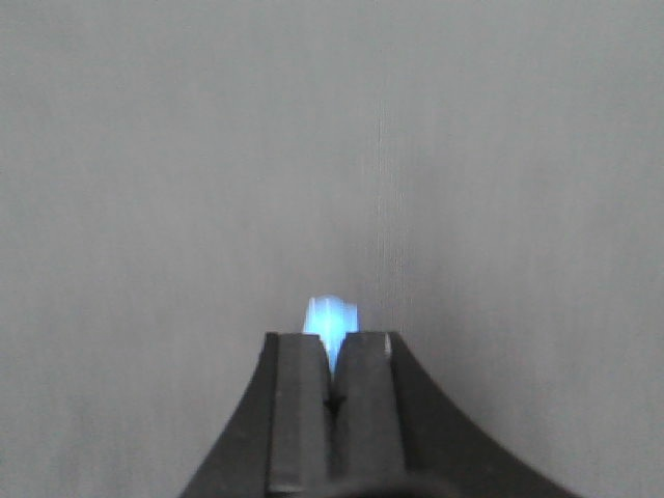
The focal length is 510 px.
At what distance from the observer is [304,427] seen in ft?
0.271

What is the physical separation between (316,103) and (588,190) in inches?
9.21

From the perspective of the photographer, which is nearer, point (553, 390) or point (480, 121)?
point (553, 390)

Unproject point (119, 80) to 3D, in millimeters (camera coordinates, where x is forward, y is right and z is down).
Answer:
(492, -202, -145)

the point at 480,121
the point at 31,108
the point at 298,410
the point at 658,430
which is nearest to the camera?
the point at 298,410

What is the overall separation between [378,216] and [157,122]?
0.223m

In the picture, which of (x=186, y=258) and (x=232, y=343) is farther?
(x=186, y=258)

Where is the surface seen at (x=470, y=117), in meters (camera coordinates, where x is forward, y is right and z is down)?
(0.438, 0.118, -0.098)

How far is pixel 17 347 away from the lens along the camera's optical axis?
1.166 ft

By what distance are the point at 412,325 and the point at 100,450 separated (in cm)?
21.0

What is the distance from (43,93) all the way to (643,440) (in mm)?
556

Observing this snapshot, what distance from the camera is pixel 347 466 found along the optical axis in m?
0.079

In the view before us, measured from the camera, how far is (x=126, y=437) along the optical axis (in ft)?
1.050

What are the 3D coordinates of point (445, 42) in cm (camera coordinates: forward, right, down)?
(48.5, 10.7, -17.9)

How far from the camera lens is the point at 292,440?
80mm

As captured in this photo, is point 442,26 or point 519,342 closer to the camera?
point 519,342

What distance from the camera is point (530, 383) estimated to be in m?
0.328

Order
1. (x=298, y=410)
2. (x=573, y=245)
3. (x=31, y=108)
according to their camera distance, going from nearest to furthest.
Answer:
1. (x=298, y=410)
2. (x=573, y=245)
3. (x=31, y=108)

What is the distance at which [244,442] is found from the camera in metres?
0.079

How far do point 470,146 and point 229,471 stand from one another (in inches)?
15.24

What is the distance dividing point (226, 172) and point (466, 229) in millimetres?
199

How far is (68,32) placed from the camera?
53.1 centimetres

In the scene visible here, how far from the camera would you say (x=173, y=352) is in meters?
0.348
